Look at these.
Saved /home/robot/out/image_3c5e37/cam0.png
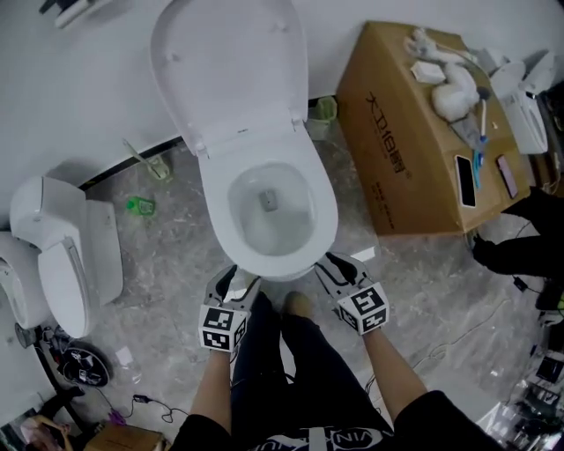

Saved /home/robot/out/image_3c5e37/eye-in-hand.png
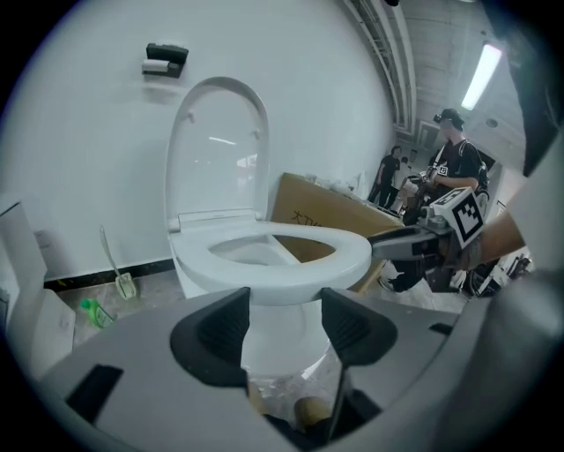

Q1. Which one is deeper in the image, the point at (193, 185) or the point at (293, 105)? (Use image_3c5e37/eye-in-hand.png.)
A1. the point at (293, 105)

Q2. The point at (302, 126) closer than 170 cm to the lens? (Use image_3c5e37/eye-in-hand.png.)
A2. yes

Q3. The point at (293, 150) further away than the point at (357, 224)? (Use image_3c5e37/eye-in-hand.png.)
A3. yes

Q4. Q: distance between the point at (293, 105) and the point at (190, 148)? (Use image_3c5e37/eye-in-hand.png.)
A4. 73.0 cm

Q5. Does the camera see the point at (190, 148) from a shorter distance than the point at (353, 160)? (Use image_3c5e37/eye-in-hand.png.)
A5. yes

